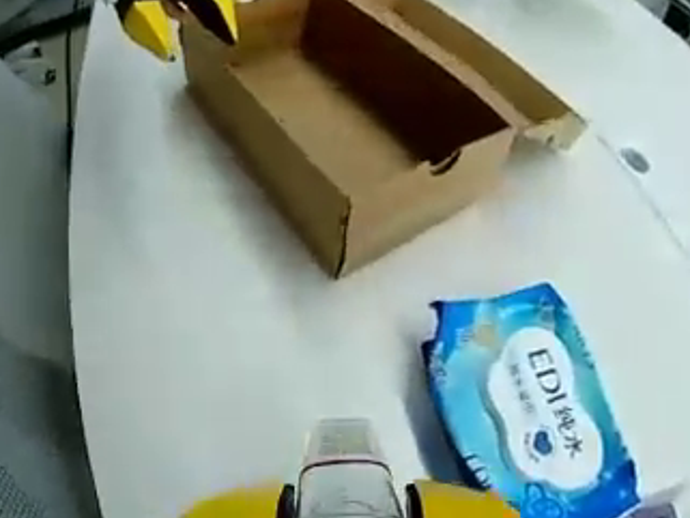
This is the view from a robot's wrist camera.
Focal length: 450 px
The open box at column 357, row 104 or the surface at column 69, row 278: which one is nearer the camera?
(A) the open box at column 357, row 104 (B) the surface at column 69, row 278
(B) the surface at column 69, row 278
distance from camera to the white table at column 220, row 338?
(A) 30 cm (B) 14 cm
(A) 30 cm
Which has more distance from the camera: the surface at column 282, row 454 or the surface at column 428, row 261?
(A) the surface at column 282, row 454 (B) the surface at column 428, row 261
(B) the surface at column 428, row 261
